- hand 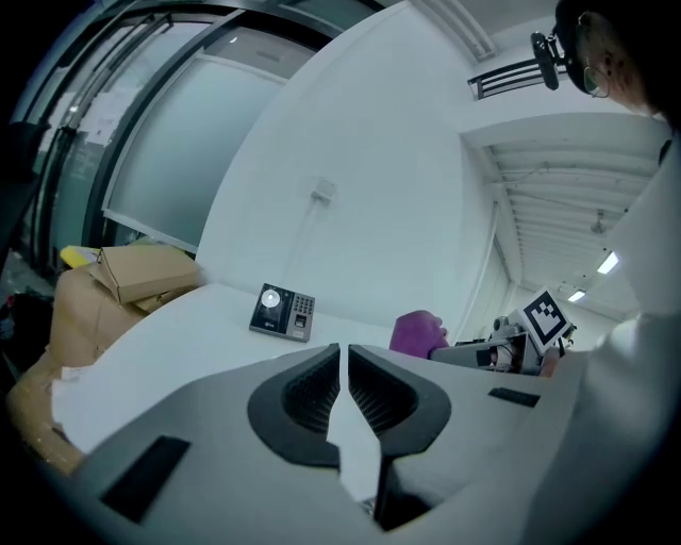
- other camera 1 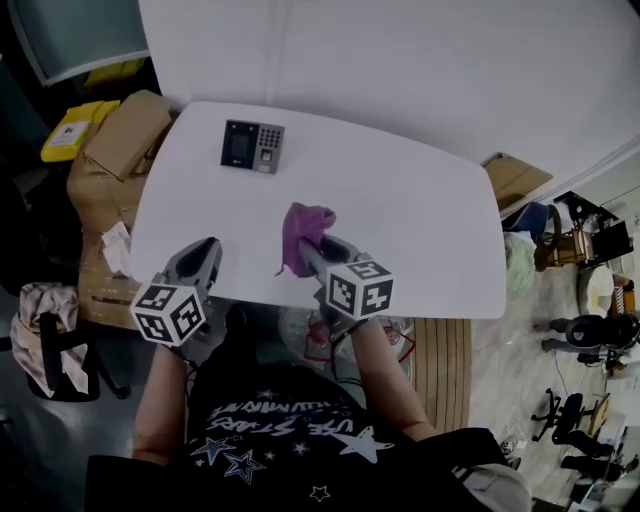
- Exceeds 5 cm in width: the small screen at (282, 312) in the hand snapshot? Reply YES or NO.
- YES
